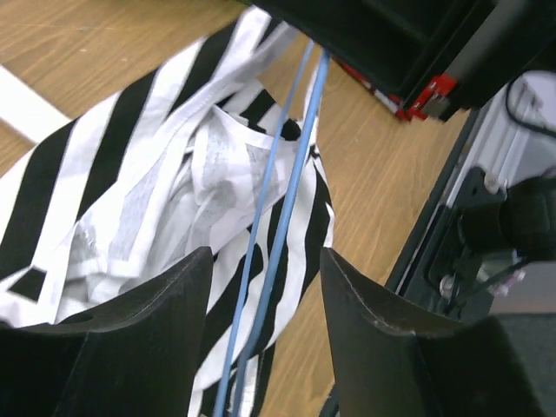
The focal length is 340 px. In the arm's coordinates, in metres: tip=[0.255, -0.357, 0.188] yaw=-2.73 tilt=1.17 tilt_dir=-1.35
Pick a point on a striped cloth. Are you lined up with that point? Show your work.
Striped cloth: at (151, 178)
Going straight down, the gripper lands at: (194, 279)
Offset right in the picture ≈ -0.045 m
Offset up in the picture ≈ 0.072 m
Picture right, in the arm's axes = (cos(yaw), sin(yaw)) = (cos(-2.73), sin(-2.73)) = (-0.916, -0.400)
Picture up, in the arm's axes = (-sin(yaw), cos(yaw)) = (0.400, -0.916)
Move = offset right × picture right + offset up × picture up = -0.045 × (-0.916, -0.400) + 0.072 × (0.400, -0.916) = (0.070, -0.048) m
Target = tip + move = (0.255, -0.357) + (0.070, -0.048) = (0.325, -0.405) m
Distance to move = √(0.070² + (-0.048)²) = 0.085 m
Lined up (within 0.02 m)? 0.085 ≥ 0.02, so no
